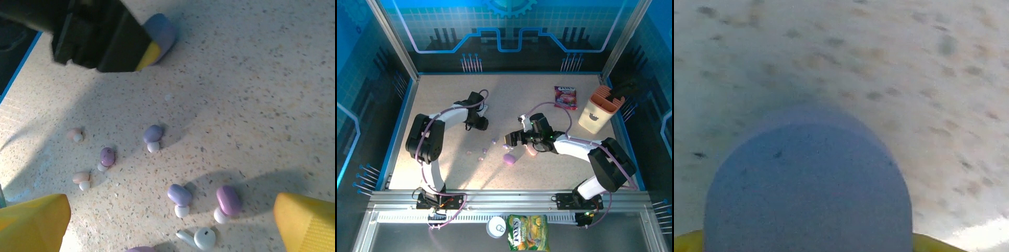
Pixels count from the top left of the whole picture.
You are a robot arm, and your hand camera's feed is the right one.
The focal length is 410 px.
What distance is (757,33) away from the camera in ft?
0.32

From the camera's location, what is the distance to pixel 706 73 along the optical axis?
9.9cm

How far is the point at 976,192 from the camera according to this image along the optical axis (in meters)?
0.12

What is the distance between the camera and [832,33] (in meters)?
0.10

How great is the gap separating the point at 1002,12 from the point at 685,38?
8.0 centimetres

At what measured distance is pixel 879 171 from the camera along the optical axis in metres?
0.08

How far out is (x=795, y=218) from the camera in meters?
0.07

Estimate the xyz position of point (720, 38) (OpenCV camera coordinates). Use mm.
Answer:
(-30, -22, 97)

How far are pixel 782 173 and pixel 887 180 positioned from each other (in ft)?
0.06

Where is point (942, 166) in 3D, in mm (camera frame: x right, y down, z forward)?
(27, 11, 112)

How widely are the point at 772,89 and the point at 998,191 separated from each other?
6.7cm

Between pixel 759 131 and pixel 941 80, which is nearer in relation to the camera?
pixel 759 131

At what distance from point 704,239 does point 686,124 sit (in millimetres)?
36

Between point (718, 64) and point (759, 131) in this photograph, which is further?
point (718, 64)

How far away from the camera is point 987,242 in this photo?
11.8 cm

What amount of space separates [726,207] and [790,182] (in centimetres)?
1.2

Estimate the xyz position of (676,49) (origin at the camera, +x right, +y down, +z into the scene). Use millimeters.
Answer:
(-41, -19, 96)

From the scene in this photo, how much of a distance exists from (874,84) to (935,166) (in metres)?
0.03

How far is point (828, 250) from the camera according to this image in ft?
0.24

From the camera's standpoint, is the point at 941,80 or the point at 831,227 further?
the point at 941,80

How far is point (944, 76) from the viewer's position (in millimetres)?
107
